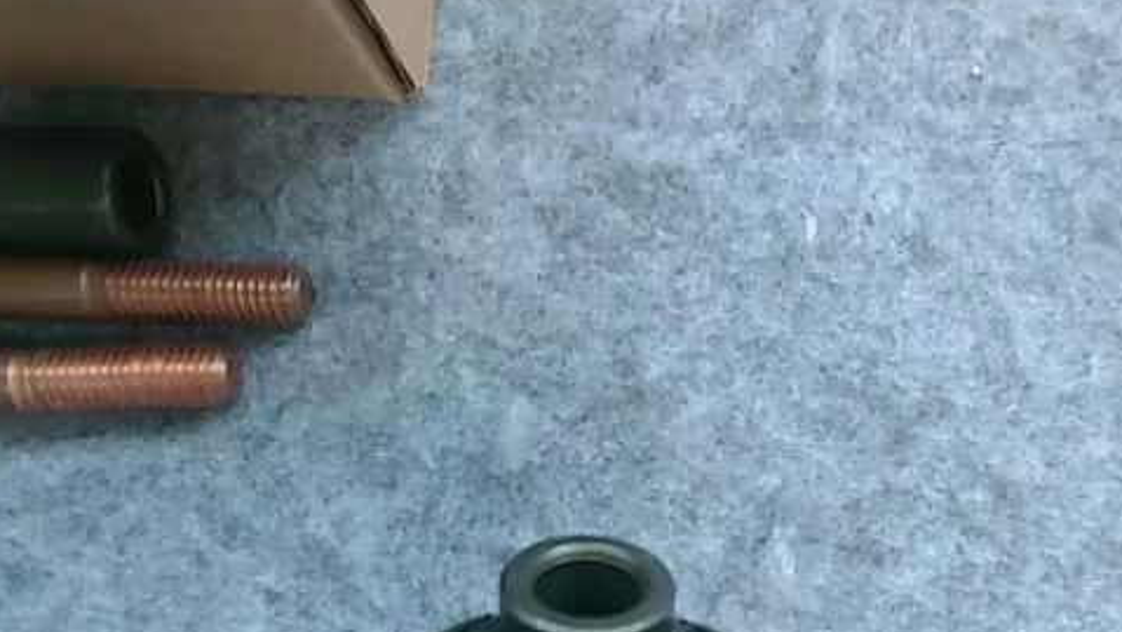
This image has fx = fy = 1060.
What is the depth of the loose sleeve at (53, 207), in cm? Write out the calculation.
Physical span ≈ 1.8 cm
Edges: (53, 128), (53, 254)
Apparent span = 254 − 128 = 126 px
Depth = focal length × physical span ÷ apparent span = 1060 × 1.8 ÷ 126 = 15.1 cm
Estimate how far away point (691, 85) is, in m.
0.165
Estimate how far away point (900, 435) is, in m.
0.159
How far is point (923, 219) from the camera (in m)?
0.162
